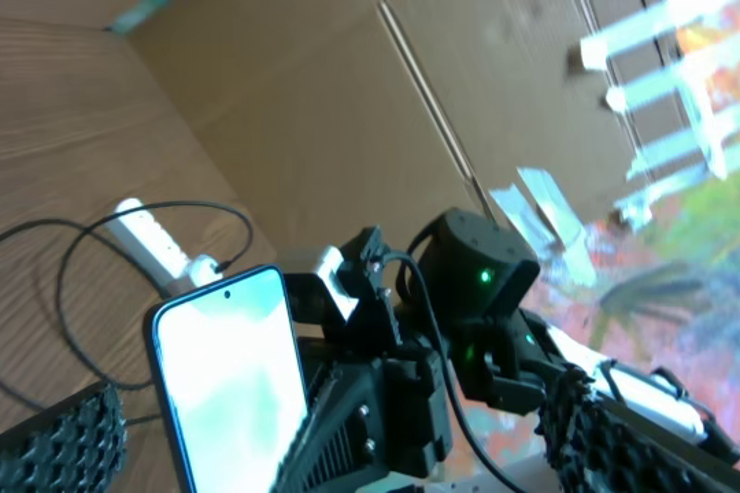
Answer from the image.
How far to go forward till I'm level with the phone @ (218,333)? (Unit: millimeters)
74 mm
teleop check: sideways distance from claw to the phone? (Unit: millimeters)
Left: 41 mm
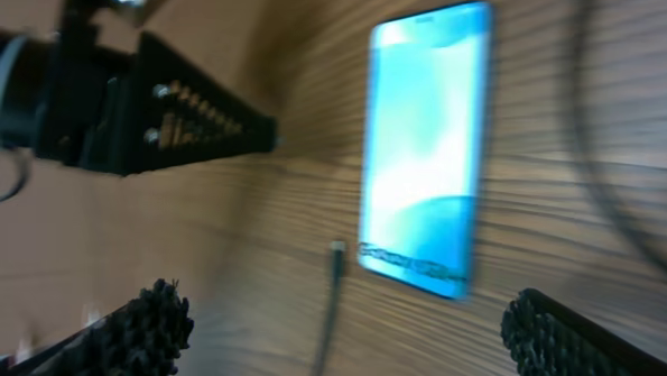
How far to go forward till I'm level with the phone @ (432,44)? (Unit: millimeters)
141 mm
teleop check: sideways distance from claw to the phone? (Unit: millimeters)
Right: 42 mm
